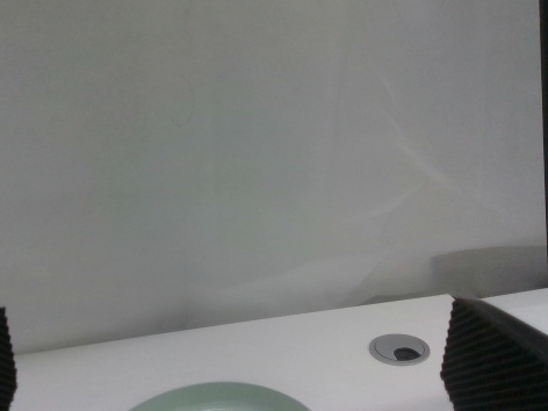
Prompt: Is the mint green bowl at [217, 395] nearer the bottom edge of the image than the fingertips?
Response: Yes.

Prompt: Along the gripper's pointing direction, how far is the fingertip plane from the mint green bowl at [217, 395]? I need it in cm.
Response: Around 26.8 cm to go.

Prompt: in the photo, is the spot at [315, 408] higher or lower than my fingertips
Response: In the photo, the spot at [315, 408] appears lower than the fingertips.

